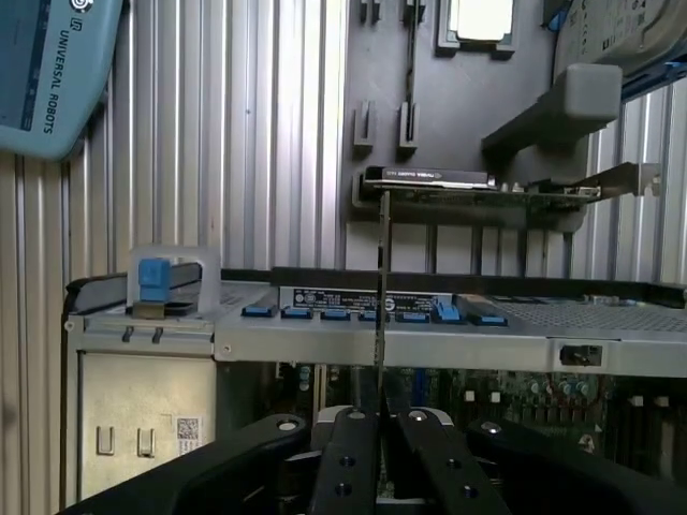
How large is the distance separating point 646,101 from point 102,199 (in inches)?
18.77

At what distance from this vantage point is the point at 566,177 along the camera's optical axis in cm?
35.3

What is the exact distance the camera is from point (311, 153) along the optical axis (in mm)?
360

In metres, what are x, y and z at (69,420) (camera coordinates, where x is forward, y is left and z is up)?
(0.200, 0.131, -0.076)

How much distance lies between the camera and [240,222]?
36.1 centimetres

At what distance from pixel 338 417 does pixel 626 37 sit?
295 millimetres

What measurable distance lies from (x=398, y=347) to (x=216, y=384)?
9.0 centimetres

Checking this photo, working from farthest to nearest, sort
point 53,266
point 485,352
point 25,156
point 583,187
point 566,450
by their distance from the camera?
point 53,266 > point 25,156 > point 583,187 > point 485,352 > point 566,450

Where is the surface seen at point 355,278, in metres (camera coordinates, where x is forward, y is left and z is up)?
(0.349, -0.011, -0.013)

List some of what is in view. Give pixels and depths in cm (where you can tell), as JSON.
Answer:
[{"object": "ram", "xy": [381, 311]}, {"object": "green expansion card", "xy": [483, 188], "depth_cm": 28.3}]

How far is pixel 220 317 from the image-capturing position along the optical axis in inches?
8.43

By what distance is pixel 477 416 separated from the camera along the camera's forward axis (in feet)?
1.147

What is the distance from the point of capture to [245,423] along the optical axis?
0.271 meters

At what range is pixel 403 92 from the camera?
0.350m

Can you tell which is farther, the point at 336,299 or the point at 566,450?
the point at 336,299

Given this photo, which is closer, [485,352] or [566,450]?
[566,450]

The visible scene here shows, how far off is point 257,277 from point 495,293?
0.654 feet

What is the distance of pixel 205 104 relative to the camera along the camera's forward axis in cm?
35.8
